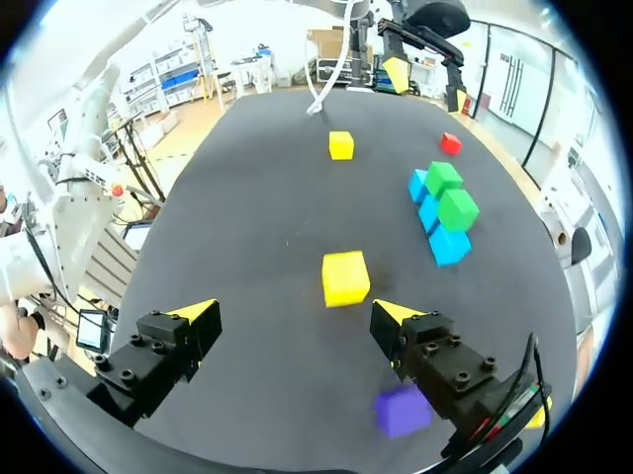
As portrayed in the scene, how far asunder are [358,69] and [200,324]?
2715 millimetres

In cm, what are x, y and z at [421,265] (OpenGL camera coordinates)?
(11.5, -3.5, -17.7)

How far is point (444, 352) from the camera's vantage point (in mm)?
49

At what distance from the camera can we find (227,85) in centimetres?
290.6

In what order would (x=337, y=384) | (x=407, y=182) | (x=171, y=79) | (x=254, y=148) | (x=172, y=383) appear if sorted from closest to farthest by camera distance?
(x=172, y=383)
(x=337, y=384)
(x=407, y=182)
(x=254, y=148)
(x=171, y=79)

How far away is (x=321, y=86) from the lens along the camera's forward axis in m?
3.105

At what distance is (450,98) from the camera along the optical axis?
0.187 m

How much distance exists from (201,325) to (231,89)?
13.691ft

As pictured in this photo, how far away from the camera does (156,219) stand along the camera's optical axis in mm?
228

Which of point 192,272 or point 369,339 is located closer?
point 369,339

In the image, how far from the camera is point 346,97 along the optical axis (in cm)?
48.6

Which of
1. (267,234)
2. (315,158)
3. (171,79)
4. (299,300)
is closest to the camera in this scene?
(299,300)

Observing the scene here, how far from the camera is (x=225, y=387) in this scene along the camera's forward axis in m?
0.117

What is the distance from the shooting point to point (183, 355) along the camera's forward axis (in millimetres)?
60

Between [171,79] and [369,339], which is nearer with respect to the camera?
[369,339]

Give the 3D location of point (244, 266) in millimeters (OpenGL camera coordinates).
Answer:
(-53, -34, -186)

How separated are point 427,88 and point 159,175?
500.4 centimetres

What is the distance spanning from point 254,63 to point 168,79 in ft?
10.008

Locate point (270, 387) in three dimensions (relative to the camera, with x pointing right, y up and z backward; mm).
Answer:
(-23, -116, -119)

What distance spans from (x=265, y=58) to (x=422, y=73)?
346.4cm

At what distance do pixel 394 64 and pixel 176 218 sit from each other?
0.315 m

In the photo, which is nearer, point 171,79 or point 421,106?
point 421,106

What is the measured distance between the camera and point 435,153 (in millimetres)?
306
